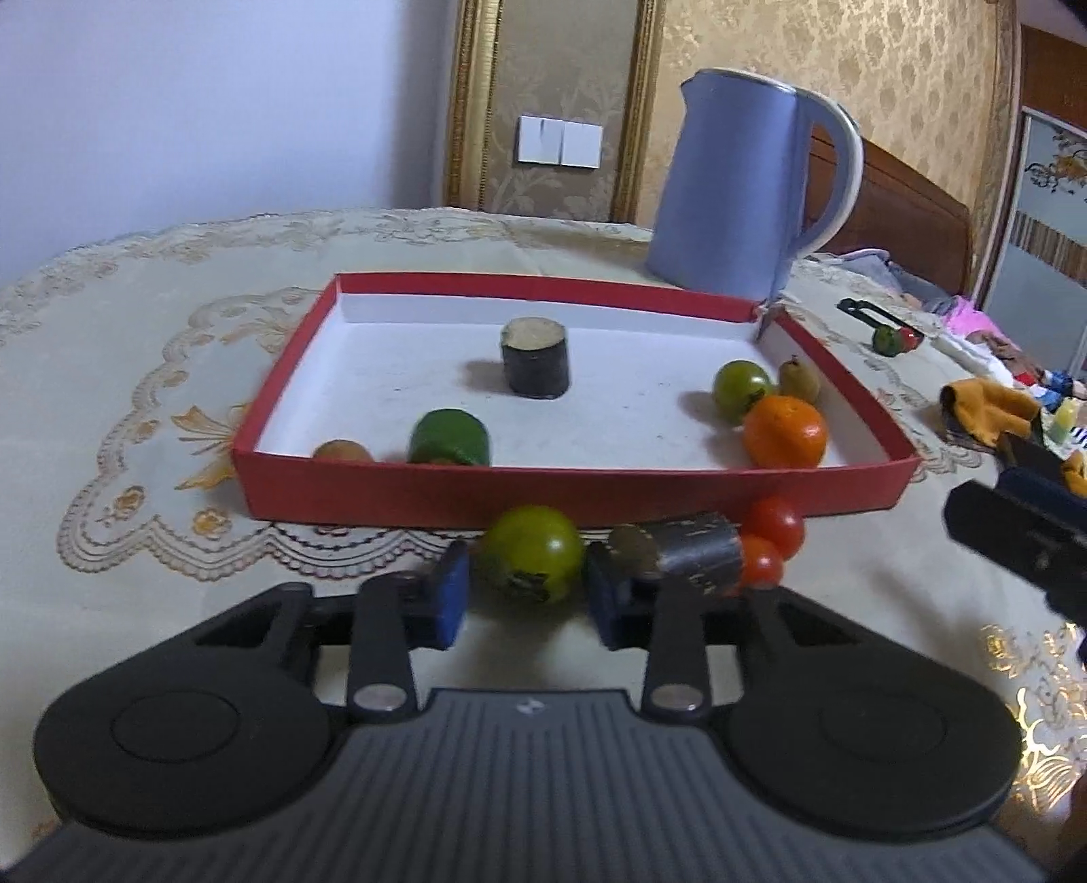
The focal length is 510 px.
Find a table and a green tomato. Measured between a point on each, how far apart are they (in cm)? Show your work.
Table: pixel (136, 422), depth ≈ 20.5 cm
Green tomato: pixel (534, 560), depth ≈ 13.6 cm
Offset in the image plane ≈ 20.9 cm
Depth offset = 20.5 - 13.6 = 6.9 cm
Distance = √(offset in the image plane² + depth offset²) = √(20.9² + 6.9²) = 22.0 cm
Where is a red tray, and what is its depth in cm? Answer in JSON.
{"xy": [578, 486], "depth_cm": 17.2}
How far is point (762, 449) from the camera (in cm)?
22.3
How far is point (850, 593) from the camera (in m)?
0.17
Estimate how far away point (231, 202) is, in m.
0.73
